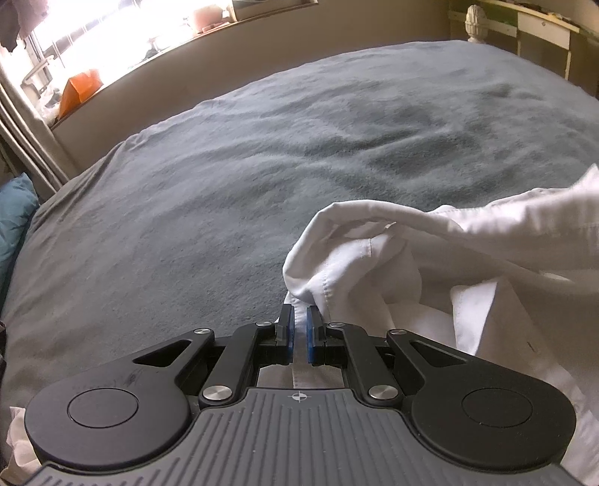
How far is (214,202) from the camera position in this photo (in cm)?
29.0

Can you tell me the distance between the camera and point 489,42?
1.998 feet

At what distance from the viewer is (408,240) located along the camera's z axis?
15.6 cm

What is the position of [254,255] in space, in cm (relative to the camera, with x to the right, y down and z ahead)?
(-4.0, 0.8, 23.2)

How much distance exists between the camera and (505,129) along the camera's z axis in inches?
10.64

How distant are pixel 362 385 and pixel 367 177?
0.745 ft

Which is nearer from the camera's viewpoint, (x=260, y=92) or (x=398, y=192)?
(x=398, y=192)

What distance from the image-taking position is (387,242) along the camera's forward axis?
0.493 ft

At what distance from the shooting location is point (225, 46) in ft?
3.066

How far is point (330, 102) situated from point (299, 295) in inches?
13.63

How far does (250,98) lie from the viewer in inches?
18.82

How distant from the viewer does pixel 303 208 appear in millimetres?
254

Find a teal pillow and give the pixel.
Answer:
(14,221)

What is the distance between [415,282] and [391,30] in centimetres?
140.7

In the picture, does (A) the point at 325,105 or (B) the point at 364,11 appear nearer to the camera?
(A) the point at 325,105

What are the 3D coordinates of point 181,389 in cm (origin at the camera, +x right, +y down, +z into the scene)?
(-3.2, 3.9, 6.3)

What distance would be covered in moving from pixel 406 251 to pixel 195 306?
164mm

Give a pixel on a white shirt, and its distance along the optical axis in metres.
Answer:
[430, 254], 0.154 metres

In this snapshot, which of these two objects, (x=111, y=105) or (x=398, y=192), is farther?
(x=111, y=105)
